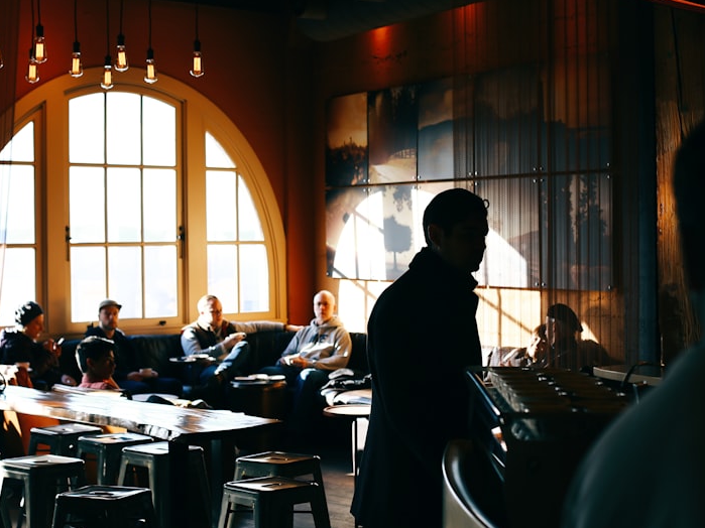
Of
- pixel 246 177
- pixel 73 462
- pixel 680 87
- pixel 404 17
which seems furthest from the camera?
pixel 246 177

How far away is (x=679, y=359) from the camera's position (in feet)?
3.67

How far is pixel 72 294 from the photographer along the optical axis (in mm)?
10923

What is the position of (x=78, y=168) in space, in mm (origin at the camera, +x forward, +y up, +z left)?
(10957, 894, 2573)

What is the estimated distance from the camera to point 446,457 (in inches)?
110

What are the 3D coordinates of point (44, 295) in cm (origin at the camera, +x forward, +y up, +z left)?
(1076, -29, 283)

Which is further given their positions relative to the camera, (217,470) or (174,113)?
(174,113)

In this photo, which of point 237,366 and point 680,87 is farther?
point 237,366

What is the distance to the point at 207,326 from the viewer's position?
10.9 m

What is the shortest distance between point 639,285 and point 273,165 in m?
5.34

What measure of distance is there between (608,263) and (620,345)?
58cm

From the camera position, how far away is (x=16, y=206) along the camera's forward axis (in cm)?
1057

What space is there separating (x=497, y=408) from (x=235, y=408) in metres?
7.73

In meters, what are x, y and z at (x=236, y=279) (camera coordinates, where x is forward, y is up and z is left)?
(12.08, -0.16, 1.19)

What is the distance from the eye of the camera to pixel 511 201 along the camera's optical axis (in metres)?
8.07

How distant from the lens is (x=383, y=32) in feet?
37.3

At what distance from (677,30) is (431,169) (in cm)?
358

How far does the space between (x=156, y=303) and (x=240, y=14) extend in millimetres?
3080

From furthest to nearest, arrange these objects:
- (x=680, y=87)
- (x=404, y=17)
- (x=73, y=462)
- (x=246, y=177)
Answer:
(x=246, y=177)
(x=404, y=17)
(x=680, y=87)
(x=73, y=462)

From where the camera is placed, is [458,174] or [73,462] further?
[458,174]

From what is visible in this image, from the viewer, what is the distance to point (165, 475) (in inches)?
238

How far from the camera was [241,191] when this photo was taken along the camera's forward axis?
39.8ft

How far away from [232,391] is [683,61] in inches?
183
